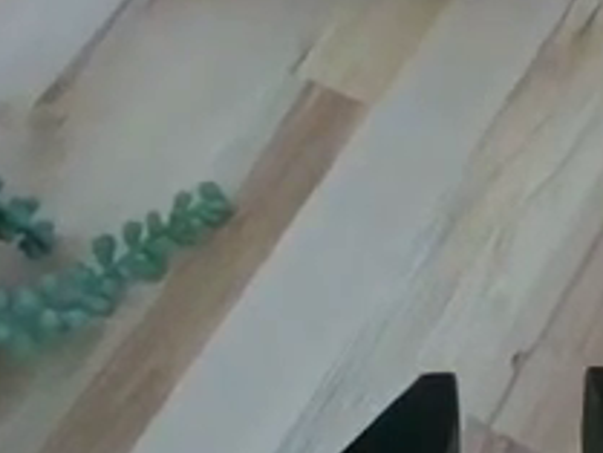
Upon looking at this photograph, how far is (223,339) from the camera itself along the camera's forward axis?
0.33m

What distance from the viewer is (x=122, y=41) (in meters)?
0.41

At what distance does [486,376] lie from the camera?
29.1 centimetres

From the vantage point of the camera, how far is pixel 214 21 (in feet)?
1.30

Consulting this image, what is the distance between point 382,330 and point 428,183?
0.187 feet

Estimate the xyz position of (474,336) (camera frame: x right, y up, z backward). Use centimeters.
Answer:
(5.7, -3.6, -29.9)

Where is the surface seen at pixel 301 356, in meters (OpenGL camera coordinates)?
(0.001, -0.043, -0.314)

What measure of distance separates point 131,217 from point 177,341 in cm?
5.7

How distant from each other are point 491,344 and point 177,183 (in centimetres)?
13.7

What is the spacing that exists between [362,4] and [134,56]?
3.81 inches

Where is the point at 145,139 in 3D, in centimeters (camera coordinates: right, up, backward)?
(-5.9, 3.3, -37.7)

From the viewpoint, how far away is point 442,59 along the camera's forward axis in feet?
1.16

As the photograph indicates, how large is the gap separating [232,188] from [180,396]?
80mm

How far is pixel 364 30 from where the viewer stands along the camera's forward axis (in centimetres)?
37.1

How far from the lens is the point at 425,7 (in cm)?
36.8

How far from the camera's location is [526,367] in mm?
288

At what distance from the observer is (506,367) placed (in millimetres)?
290
